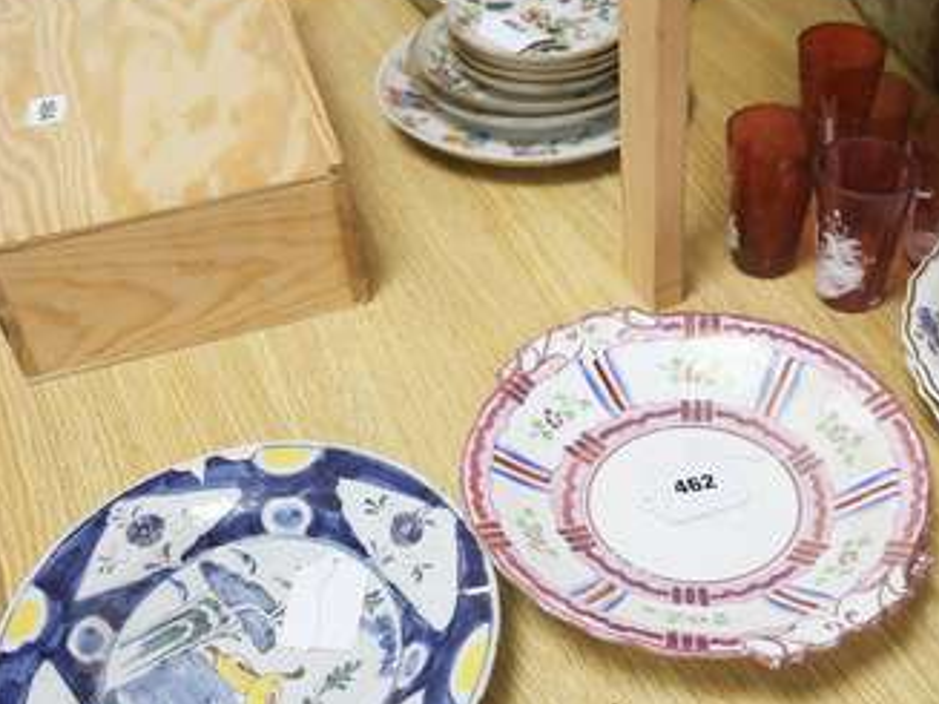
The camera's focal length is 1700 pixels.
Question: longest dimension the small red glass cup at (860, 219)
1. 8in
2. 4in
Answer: 2.

